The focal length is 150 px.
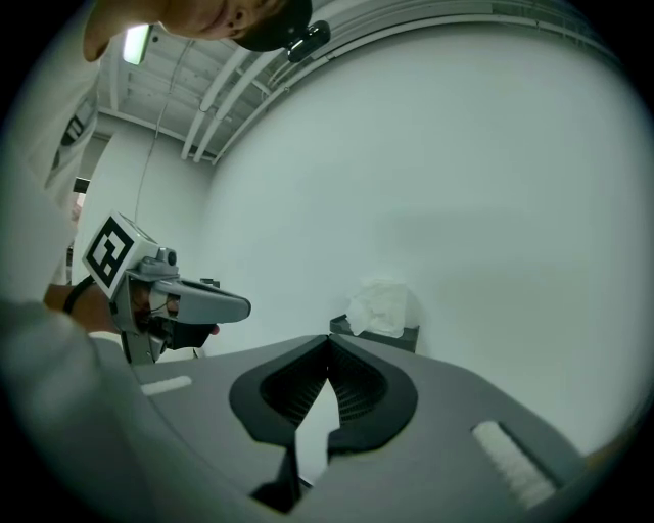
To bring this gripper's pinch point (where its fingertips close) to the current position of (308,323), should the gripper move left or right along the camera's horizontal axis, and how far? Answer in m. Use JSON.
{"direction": "left", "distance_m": 0.057}

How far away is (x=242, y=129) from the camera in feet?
3.97

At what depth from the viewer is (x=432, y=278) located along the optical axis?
0.963 feet

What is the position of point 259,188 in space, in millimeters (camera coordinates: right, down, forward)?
(-387, -395, 774)

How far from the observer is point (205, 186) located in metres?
1.79

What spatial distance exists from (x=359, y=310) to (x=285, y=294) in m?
0.34

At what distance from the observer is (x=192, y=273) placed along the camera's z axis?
1587 mm

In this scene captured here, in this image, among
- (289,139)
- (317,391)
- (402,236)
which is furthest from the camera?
(289,139)

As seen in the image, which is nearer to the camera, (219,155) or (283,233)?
(283,233)

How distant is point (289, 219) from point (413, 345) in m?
0.55

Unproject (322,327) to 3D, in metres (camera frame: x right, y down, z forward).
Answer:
(-0.018, 0.200, 0.430)

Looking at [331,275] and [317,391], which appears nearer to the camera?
[317,391]

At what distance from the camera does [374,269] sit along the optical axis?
370 mm

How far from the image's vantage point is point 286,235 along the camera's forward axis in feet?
1.87

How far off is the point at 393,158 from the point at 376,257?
0.943ft

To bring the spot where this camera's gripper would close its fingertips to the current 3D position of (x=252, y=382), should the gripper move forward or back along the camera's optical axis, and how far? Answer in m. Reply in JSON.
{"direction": "back", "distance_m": 0.057}

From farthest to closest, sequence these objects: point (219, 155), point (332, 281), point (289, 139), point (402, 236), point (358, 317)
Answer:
point (219, 155) → point (289, 139) → point (332, 281) → point (402, 236) → point (358, 317)

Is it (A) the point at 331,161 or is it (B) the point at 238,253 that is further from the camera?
(B) the point at 238,253

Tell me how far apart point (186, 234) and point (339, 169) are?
218.1 centimetres

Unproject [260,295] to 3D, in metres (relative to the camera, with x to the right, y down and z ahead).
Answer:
(-0.297, 0.159, 0.628)

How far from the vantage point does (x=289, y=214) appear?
579mm

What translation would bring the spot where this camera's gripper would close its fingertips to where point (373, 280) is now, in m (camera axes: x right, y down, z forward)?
(0.117, -0.001, 0.260)

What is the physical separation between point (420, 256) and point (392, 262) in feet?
0.21

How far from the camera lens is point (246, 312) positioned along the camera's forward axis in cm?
15.9

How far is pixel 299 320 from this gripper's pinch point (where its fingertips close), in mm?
412

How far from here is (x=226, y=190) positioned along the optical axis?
1164 mm

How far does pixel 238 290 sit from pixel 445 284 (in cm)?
88.0
